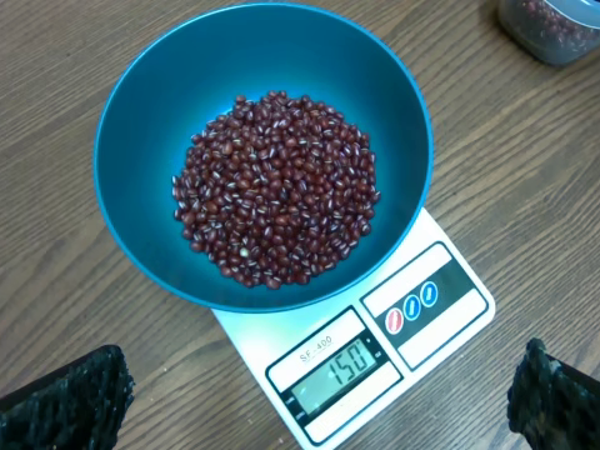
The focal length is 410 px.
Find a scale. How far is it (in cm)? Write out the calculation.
Position in the image: (339, 354)
Edges: (261, 388), (461, 255)
Apparent span = √((461 − 261)² + (388 − 255)²) = 240 px
Physical span ≈ 15.4 cm
Distance = focal length × physical span / apparent span = 410 × 15.4 / 240 = 26.3 cm
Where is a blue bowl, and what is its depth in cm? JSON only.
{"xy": [253, 49], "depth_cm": 24.5}
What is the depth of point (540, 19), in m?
0.29
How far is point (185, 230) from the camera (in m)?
0.24
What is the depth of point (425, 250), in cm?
27.0
